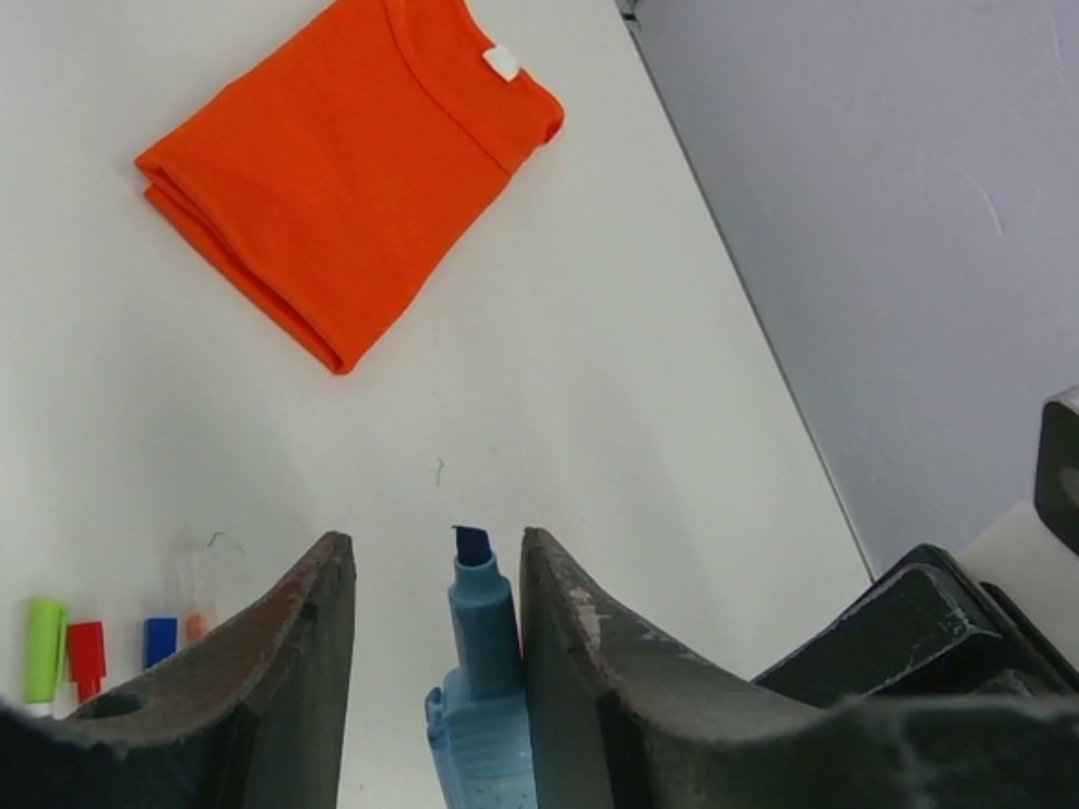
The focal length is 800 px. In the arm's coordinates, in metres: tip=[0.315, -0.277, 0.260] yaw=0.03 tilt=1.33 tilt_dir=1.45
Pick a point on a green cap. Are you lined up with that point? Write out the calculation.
Green cap: at (45, 614)
Where the gripper would land, going straight down: (436, 545)
Gap right in the image ≈ -0.047 m
Gap up in the image ≈ 0.024 m, ignoring height (the point only appears below the landing spot because of the viewpoint)
Image right, in the arm's axes = (cos(yaw), sin(yaw)) = (cos(0.03), sin(0.03)) = (1.000, 0.030)
Image up, in the arm's axes = (-sin(yaw), cos(yaw)) = (-0.030, 1.000)
Move = gap right · image right + gap up · image up = -0.047 · (1.000, 0.030) + 0.024 · (-0.030, 1.000) = (-0.048, 0.023) m
Goal = tip + move = (0.315, -0.277) + (-0.048, 0.023) = (0.267, -0.254) m
Distance to move = √((-0.048)² + 0.023²) = 0.053 m
Lined up (within 0.02 m)? 0.053 ≥ 0.02, so no
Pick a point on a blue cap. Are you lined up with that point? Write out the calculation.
Blue cap: at (159, 627)
Where the gripper would land, going straight down: (436, 545)
Gap right in the image ≈ -0.002 m
Gap up in the image ≈ 0.023 m, ignoring height (the point only appears below the landing spot because of the viewpoint)
Image right, in the arm's axes = (cos(yaw), sin(yaw)) = (cos(0.03), sin(0.03)) = (1.000, 0.030)
Image up, in the arm's axes = (-sin(yaw), cos(yaw)) = (-0.030, 1.000)
Move = gap right · image right + gap up · image up = -0.002 · (1.000, 0.030) + 0.023 · (-0.030, 1.000) = (-0.003, 0.023) m
Goal = tip + move = (0.315, -0.277) + (-0.003, 0.023) = (0.312, -0.254) m
Distance to move = √((-0.003)² + 0.023²) = 0.023 m
Lined up (within 0.02 m)? 0.023 ≥ 0.02, so no
